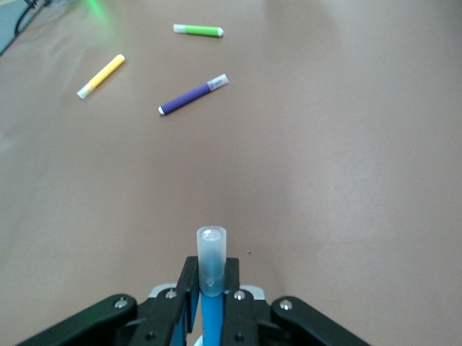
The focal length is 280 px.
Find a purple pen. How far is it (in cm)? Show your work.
Pixel: (169, 107)
Endpoints: (159, 112), (226, 77)
Size in the image = √((226 - 159)² + (112 - 77)²) = 76 px
Actual size ≈ 13.1 cm
Depth = focal length · actual size / size in the image = 280 · 13.1 / 76 = 48.3 cm
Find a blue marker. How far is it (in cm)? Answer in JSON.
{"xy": [211, 237], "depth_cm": 14.1}
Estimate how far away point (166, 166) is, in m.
0.426
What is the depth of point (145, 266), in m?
0.350
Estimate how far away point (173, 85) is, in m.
0.527
